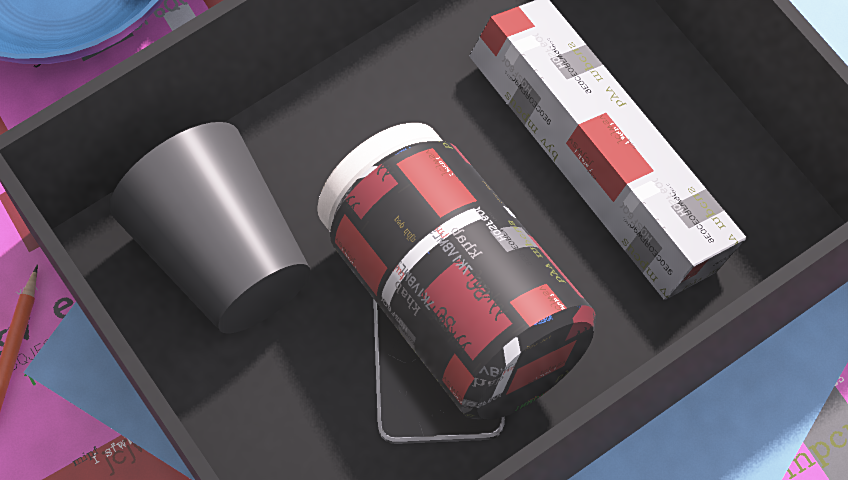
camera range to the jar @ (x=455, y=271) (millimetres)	878
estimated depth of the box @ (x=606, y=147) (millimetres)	963
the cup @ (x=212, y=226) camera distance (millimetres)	916
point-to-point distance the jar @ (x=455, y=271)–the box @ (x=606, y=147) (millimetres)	139
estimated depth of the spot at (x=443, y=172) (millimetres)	910
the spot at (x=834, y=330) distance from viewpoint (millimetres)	977
